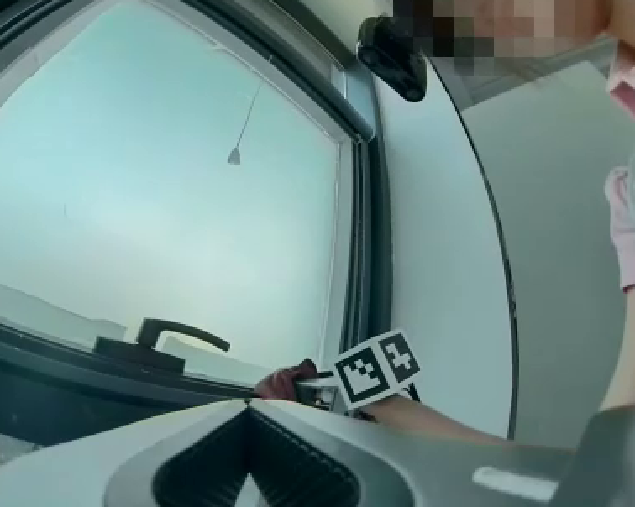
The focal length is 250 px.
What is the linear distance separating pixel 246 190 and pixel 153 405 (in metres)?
0.402

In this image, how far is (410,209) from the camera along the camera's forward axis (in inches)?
27.06

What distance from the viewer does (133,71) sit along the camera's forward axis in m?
0.340

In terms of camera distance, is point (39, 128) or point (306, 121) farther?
point (306, 121)

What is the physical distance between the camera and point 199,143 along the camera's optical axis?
0.418 m

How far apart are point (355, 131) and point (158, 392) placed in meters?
0.820

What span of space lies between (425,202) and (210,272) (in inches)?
21.92

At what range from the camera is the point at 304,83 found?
0.634 m

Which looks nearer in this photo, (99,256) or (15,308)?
(15,308)

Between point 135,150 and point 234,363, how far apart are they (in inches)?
15.19

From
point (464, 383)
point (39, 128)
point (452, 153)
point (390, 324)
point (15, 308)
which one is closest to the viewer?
point (15, 308)

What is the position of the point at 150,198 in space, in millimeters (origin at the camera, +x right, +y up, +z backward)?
(-245, 90, -326)

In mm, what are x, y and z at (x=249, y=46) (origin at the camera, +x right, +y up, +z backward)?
(-131, 511, -524)

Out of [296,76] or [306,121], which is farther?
[306,121]

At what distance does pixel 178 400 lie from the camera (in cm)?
23.1

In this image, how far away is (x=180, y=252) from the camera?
1.135ft

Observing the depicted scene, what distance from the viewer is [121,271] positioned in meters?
0.271

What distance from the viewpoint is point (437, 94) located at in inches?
30.85

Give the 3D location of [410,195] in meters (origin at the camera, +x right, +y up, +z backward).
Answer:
(0.253, 0.156, -0.706)

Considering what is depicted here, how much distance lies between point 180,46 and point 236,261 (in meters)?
0.507

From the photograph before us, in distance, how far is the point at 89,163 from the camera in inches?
10.28

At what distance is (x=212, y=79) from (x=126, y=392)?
2.017 ft

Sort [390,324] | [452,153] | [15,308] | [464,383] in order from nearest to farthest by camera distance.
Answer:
[15,308] < [464,383] < [390,324] < [452,153]
